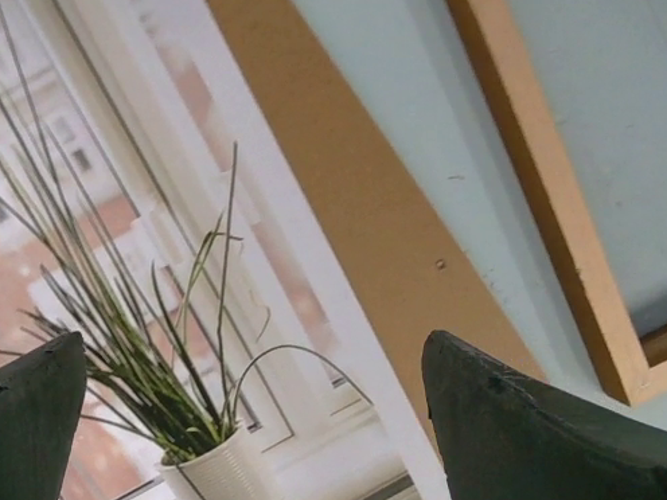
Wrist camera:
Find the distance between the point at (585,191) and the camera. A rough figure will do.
about 298 mm

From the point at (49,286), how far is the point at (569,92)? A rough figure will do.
about 258 mm

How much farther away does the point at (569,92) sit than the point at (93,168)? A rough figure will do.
about 45 mm

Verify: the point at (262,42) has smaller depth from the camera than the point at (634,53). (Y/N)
Y

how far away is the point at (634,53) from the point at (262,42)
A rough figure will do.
about 176 mm

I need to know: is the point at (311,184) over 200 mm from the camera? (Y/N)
Y

